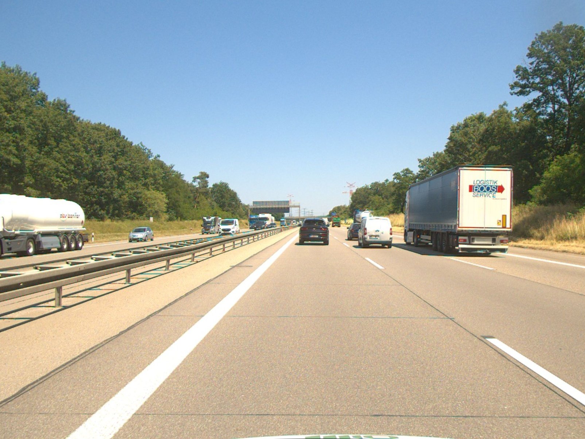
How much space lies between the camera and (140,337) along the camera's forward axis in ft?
25.8

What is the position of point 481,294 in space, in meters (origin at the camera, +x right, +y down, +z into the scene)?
(4.12, 1.55, 12.68)

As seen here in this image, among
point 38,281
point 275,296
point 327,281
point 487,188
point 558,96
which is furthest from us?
point 558,96

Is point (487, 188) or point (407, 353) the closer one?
point (407, 353)

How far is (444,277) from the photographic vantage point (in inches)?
653

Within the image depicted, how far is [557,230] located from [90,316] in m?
35.2

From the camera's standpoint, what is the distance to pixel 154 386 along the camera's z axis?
557 cm

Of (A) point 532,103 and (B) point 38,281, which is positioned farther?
(A) point 532,103

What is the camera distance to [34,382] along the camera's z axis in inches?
228

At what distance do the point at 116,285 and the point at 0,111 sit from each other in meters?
62.1

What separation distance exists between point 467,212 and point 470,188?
1017 mm

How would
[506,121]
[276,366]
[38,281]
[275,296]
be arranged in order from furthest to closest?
[506,121] → [275,296] → [38,281] → [276,366]

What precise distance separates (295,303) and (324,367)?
4.95 m

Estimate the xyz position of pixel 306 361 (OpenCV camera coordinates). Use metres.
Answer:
(0.15, 1.50, 6.56)

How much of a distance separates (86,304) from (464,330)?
6950mm

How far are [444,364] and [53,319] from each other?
20.6ft

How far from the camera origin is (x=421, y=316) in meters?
9.74

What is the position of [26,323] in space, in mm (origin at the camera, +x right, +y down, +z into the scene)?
(-4025, 1497, 9170)

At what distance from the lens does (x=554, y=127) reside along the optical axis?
56.3 metres

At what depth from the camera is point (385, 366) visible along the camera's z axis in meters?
6.36

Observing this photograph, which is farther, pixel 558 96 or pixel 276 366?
pixel 558 96

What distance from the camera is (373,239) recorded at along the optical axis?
111 feet

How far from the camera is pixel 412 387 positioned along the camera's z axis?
215 inches
